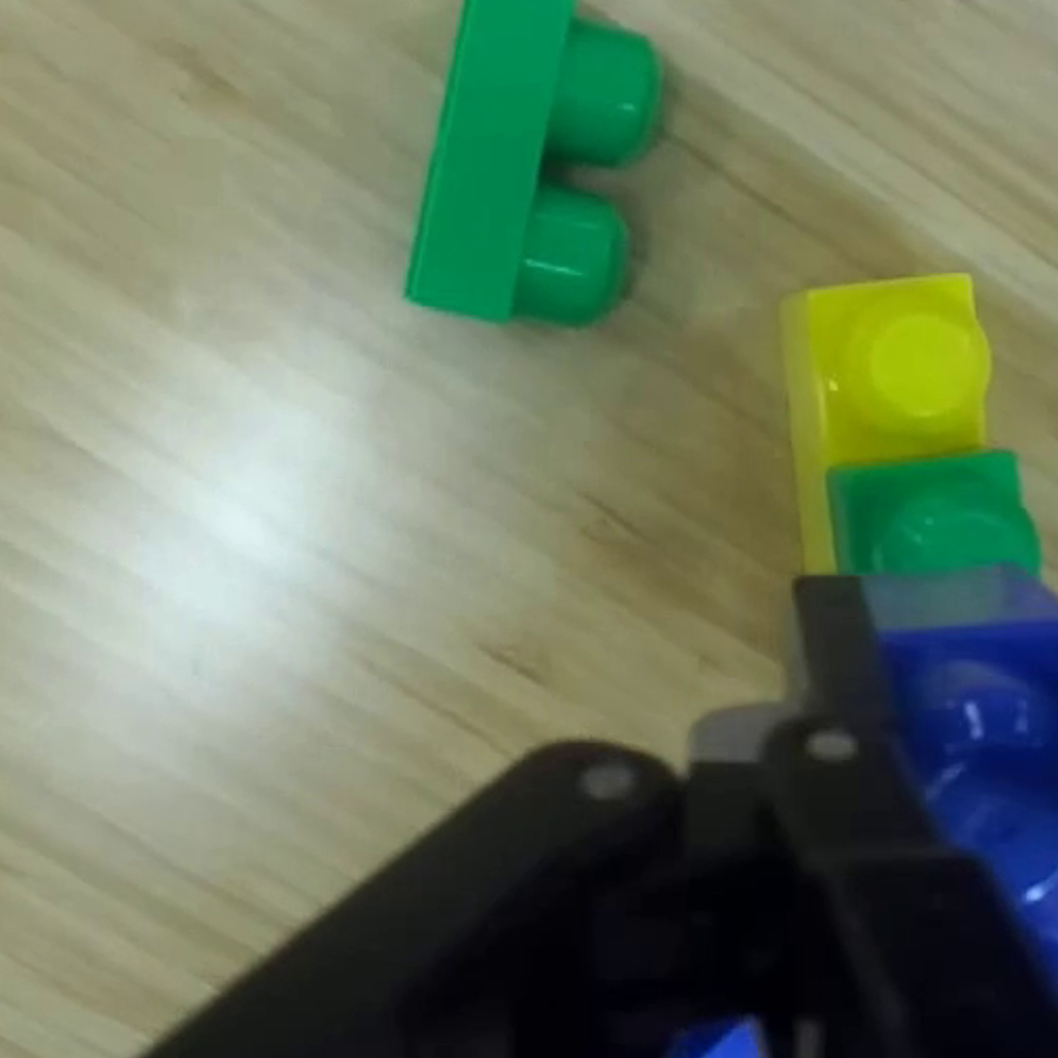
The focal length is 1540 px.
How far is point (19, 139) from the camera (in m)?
0.307
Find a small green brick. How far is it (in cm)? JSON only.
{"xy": [935, 515], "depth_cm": 25.3}
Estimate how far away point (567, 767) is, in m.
0.119
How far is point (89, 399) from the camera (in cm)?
31.4
